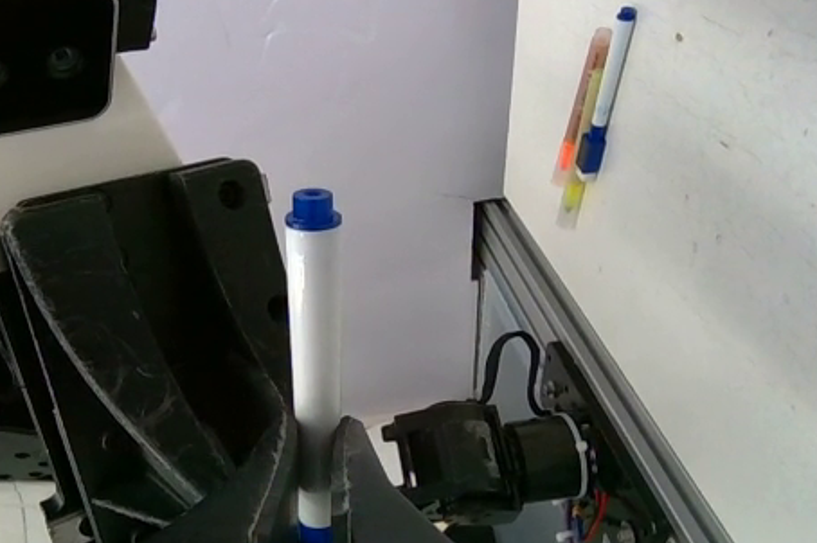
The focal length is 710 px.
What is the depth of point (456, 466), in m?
0.483
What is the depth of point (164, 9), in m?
0.592
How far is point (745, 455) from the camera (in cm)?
34.3
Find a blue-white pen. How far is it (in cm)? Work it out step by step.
Position in the image: (592, 146)
Endpoints: (584, 181), (627, 8)
Size in pixels = sqrt((627 - 584)^2 + (181 - 8)^2) = 178 px
True size: about 10.9 cm
Depth = focal length * true size / size in pixels = 710 * 10.9 / 178 = 43.5 cm
